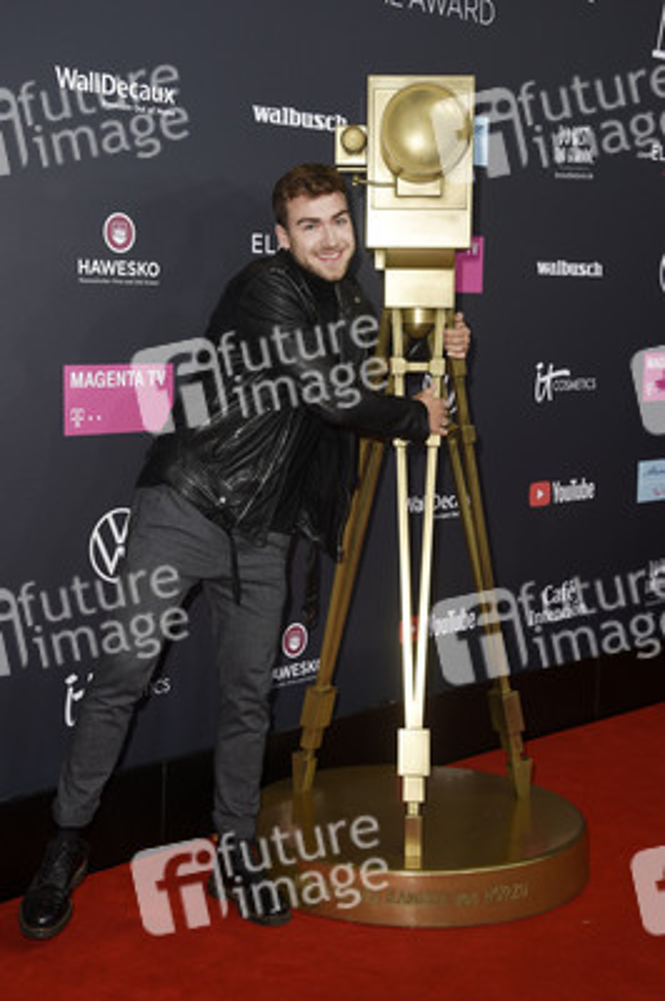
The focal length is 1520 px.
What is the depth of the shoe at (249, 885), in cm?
352.2
